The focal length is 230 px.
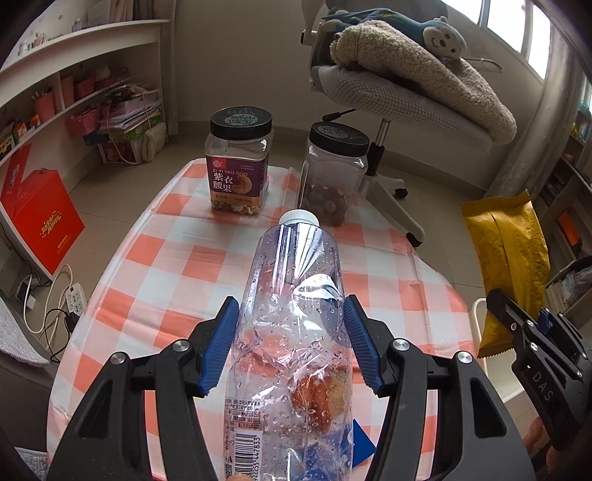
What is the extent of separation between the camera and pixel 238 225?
0.374 m

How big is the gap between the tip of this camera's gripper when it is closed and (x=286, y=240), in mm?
39

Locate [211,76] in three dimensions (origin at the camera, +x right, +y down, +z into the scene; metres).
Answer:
(-0.414, -0.878, 0.892)

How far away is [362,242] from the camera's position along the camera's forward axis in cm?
38.5

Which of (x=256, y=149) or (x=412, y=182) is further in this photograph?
(x=412, y=182)

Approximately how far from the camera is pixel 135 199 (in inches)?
30.67

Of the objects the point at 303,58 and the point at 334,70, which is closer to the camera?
the point at 334,70

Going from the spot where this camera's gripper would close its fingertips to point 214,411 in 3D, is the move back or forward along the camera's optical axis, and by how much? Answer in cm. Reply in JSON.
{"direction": "forward", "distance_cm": 6.4}

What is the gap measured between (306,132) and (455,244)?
3.075 feet

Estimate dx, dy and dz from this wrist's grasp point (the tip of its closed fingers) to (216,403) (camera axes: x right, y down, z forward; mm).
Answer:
(-84, 143, 70)

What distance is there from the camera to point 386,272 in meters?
0.350

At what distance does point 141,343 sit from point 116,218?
2.382 feet

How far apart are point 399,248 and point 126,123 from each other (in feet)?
3.736

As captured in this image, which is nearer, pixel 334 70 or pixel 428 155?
pixel 334 70

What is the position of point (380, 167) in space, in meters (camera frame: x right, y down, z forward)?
(0.497, -0.429, 1.150)

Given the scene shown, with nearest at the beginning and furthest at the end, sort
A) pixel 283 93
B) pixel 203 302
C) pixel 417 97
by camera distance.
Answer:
pixel 203 302
pixel 417 97
pixel 283 93

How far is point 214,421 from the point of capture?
0.610 feet

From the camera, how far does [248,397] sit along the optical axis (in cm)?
7.7

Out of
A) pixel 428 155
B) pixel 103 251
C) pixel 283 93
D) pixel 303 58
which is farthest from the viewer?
pixel 428 155

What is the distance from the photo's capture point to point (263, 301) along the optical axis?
112 mm

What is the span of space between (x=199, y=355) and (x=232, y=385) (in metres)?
0.029

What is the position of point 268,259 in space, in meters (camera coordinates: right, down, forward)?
(-0.013, 0.008, 0.132)

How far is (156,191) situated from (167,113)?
1.722ft

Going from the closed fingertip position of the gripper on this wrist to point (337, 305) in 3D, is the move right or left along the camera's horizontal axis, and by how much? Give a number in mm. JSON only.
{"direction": "right", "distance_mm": 24}

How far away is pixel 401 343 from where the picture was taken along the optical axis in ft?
0.240

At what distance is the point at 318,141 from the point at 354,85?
154 mm

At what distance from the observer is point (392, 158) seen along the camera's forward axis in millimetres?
1151
